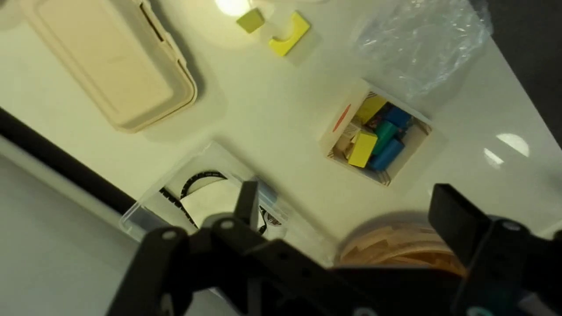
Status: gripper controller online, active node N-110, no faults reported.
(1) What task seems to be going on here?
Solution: Sorting or packing toy blocks
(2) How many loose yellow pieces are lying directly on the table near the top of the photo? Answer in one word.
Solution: Two
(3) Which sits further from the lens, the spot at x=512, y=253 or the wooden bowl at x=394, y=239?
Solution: wooden bowl at x=394, y=239
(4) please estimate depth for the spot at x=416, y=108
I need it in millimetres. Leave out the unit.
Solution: 564
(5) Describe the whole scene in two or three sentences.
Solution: A pale, glossy tabletop is seen from above, with dark gripper fingers along the bottom edge. On it are a beige lidded container, a small box of colourful blocks, a clear plastic box with a white item inside, a crumpled clear plastic bag and a round wooden-looking object. Two loose yellow pieces lie near the top.
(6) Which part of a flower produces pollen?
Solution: The anther
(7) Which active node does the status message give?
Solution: N-110
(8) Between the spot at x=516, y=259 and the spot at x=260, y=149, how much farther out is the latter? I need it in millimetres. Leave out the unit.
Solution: 499
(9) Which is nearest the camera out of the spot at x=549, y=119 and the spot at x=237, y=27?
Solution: spot at x=237, y=27
